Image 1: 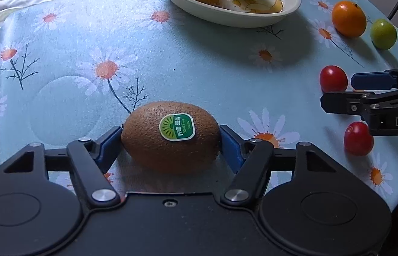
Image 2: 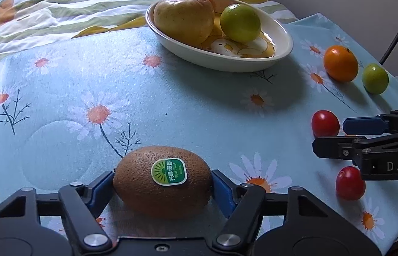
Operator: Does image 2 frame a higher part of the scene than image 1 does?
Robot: yes
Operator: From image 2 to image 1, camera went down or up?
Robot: down
